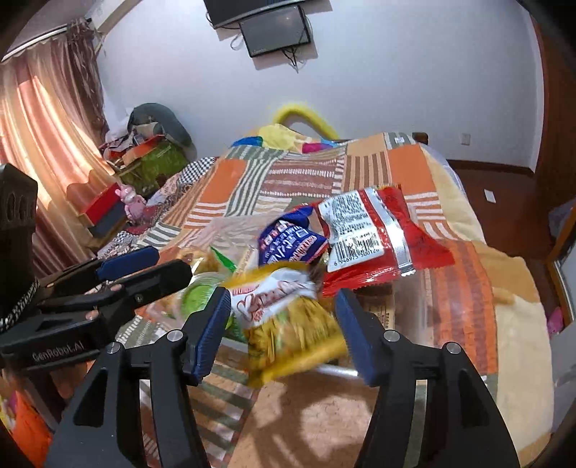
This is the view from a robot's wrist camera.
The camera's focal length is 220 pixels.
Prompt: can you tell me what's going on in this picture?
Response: a black gripper is holding a yellow packet over a clear bin with other snack packets in it, on a bed with a striped patchwork cover in a room with a pale wall.

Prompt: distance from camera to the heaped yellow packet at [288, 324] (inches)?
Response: I'd estimate 5.0 in.

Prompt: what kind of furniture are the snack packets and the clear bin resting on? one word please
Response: bed

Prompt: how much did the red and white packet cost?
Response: i can't tell its price from the photo.

